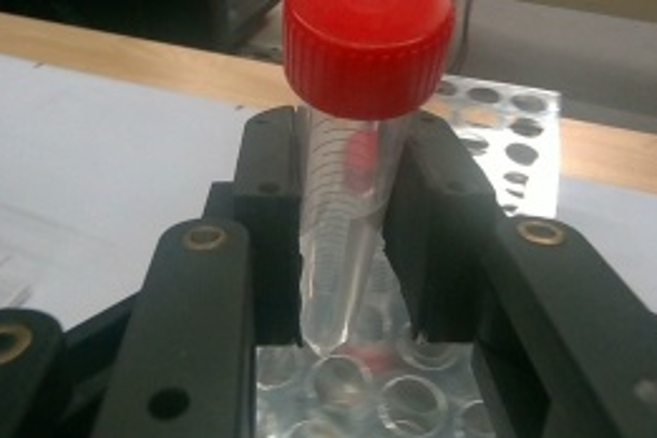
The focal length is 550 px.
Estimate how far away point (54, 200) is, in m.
0.352
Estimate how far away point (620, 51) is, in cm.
196.7
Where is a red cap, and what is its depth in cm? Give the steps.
Position in the image: (366, 3)
Edge pixels: (285, 37), (449, 37)
Size in pixels = 449 − 285 = 164 px
Physical size ≈ 1.7 cm
Distance = focal length × physical size ÷ size in pixels = 550 × 1.7 ÷ 164 = 5.7 cm
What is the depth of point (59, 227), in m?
0.332
